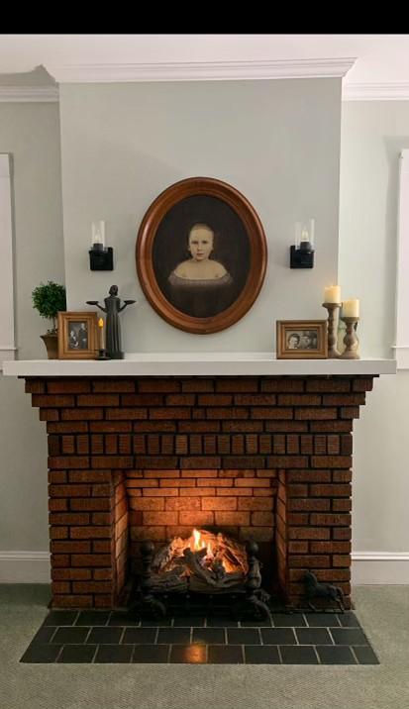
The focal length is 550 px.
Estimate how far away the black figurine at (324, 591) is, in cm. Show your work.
Edge pixels: (303, 585), (345, 608)
Actual size ≈ 21.4 cm
Apparent size = sqrt((345 - 303)^2 + (608 - 585)^2) = 48 px
Depth = focal length * actual size / apparent size = 550 * 21.4 / 48 = 245.2 cm
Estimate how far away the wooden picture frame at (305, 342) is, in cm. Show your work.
Edge pixels: (276, 339), (327, 339)
Actual size ≈ 23.4 cm
Apparent size = 327 - 276 = 51 px
Depth = focal length * actual size / apparent size = 550 * 23.4 / 51 = 252.4 cm
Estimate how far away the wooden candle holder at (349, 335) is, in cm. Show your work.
Edge pixels: (350, 317), (349, 359)
Actual size ≈ 19.3 cm
Apparent size = sqrt((350 - 349)^2 + (359 - 317)^2) = 42 px
Depth = focal length * actual size / apparent size = 550 * 19.3 / 42 = 252.7 cm
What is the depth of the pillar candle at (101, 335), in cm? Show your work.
Edge pixels: (100, 316), (102, 349)
Actual size ≈ 15.4 cm
Apparent size = sqrt((102 - 100)^2 + (349 - 316)^2) = 33 px
Depth = focal length * actual size / apparent size = 550 * 15.4 / 33 = 256.7 cm
